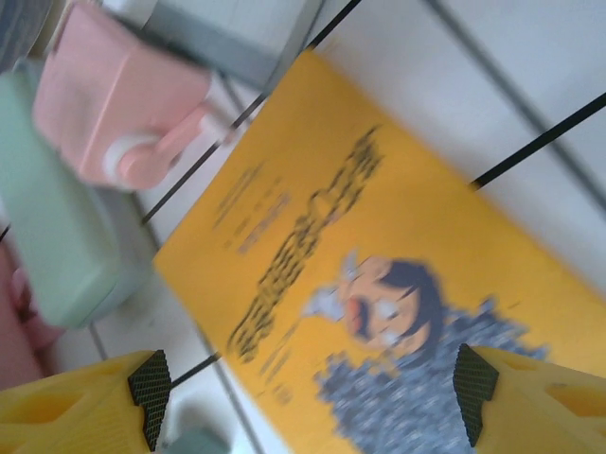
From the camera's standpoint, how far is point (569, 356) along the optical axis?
0.125 metres

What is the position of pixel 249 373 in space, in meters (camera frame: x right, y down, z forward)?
(-0.027, 0.071, 0.186)

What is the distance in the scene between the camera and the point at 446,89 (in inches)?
6.01

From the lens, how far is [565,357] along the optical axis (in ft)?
0.411

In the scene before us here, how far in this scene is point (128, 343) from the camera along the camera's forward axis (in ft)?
0.850

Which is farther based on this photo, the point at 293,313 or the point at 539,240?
the point at 293,313

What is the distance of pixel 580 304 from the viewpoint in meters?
0.123

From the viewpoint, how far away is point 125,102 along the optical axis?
180mm

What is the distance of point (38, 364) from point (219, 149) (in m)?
0.232

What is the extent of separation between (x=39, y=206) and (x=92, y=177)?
5.6cm

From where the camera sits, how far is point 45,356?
313mm

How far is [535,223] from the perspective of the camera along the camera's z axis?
139 millimetres

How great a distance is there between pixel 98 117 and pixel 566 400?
20.4 centimetres

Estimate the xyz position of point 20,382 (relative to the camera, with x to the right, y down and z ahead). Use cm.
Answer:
(-20.8, 11.2, 27.2)

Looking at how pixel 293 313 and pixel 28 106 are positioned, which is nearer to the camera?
pixel 293 313

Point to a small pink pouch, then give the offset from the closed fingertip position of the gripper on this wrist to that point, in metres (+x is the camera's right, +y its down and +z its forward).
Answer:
(117, 100), offset (-0.091, -0.097, 0.085)

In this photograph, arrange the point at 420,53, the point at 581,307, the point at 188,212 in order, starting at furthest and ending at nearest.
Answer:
the point at 188,212
the point at 420,53
the point at 581,307

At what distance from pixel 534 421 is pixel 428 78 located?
0.444 feet

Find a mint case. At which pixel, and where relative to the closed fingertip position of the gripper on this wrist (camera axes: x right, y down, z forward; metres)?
(58,227), offset (-0.144, -0.036, 0.123)
